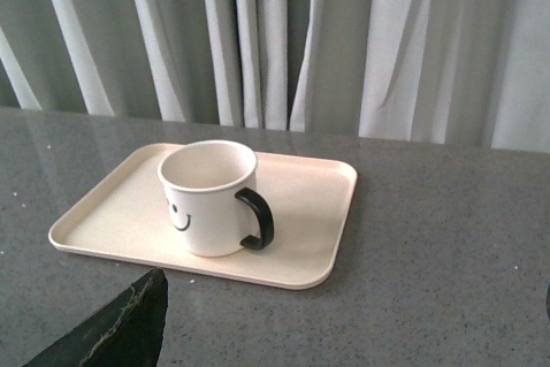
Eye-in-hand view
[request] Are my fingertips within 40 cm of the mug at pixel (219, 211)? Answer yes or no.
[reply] yes
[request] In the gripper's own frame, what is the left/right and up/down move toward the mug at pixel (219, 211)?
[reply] 10.1 cm to the left and 16.2 cm down
